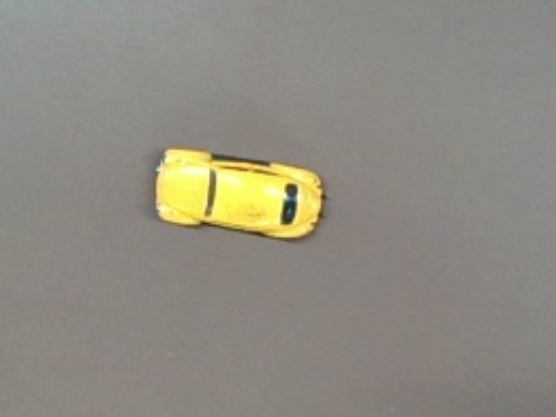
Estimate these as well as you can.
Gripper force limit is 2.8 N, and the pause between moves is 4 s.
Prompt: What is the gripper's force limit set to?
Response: 2.8 N

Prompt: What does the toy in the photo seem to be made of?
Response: Painted metal or plastic

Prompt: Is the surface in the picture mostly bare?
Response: Yes, most of the surface is empty.

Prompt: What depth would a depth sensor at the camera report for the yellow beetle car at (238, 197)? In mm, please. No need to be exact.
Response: The depth is 520 mm.

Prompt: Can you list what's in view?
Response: A yellow toy car on a plain grey surface

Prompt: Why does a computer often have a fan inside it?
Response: The fan moves air over hot parts to keep them from overheating.

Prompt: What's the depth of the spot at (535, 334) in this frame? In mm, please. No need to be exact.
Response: Looks like 556 mm.

